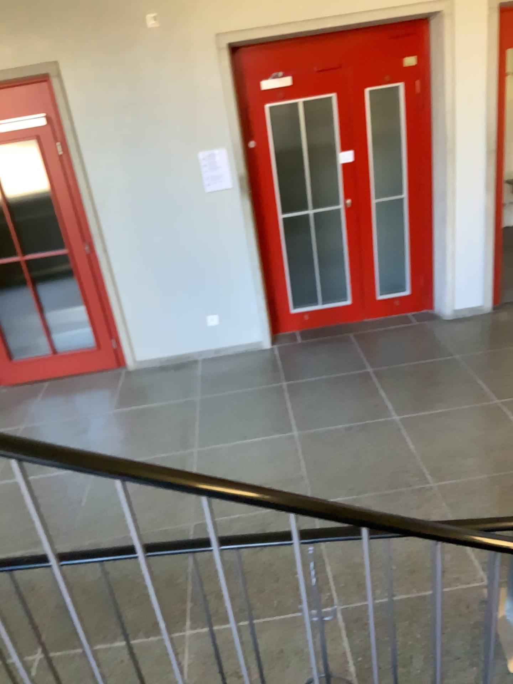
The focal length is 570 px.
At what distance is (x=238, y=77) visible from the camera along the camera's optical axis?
4289mm

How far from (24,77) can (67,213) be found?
100 cm

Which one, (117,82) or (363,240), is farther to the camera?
(363,240)

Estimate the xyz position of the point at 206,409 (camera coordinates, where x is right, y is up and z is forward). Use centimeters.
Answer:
(-36, -55, 422)

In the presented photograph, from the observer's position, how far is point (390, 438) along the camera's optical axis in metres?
3.61

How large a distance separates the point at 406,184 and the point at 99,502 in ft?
11.2

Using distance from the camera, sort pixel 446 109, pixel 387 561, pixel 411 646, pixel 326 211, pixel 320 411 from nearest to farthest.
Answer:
pixel 411 646, pixel 387 561, pixel 320 411, pixel 446 109, pixel 326 211

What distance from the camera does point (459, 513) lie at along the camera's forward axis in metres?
2.90

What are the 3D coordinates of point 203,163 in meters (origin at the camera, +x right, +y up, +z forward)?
(-0.40, 1.32, 4.41)

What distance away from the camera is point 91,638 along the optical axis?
253cm

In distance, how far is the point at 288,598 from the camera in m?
2.62

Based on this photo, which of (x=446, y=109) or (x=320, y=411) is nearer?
(x=320, y=411)

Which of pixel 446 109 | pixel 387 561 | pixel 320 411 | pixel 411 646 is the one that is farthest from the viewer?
pixel 446 109

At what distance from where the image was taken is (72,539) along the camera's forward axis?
3.11 meters

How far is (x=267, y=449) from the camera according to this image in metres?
3.67

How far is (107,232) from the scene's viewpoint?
457 centimetres

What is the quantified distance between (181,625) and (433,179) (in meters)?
3.71

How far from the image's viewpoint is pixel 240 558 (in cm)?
275

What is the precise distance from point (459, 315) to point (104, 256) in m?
3.05

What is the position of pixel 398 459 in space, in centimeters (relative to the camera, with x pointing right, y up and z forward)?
(85, -74, 340)

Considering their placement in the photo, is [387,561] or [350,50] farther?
[350,50]

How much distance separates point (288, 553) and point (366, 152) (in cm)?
326

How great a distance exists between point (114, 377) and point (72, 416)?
0.64 metres
